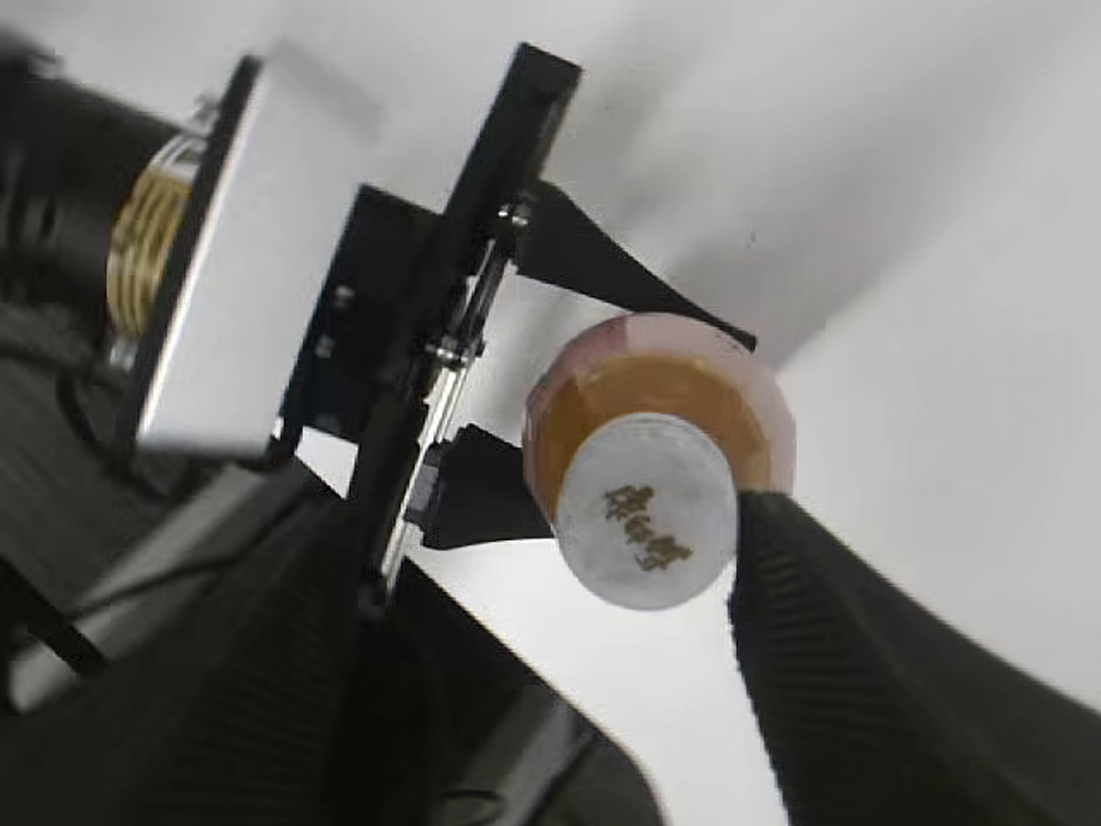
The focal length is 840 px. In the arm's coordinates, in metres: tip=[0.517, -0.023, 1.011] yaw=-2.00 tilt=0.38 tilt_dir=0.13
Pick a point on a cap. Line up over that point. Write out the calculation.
Cap: pixel (649, 511)
Spot straight below the gripper: (560, 535)
Gap right in the picture ≈ 0.014 m
Gap up in the picture ≈ 0.005 m
Picture right, in the arm's axes = (cos(yaw), sin(yaw)) = (cos(-2.00), sin(-2.00)) = (-0.416, -0.909)
Picture up, in the arm's axes = (-sin(yaw), cos(yaw)) = (0.909, -0.416)
Move = gap right * picture right + gap up * picture up = 0.014 * (-0.416, -0.909) + 0.005 * (0.909, -0.416) = (-0.001, -0.015) m
New position = tip + move = (0.517, -0.023) + (-0.001, -0.015) = (0.516, -0.038) m
Distance to move = sqrt((-0.001)^2 + (-0.015)^2) = 0.015 m
Lined up already (within 0.02 m)? 0.015 < 0.02, so yes
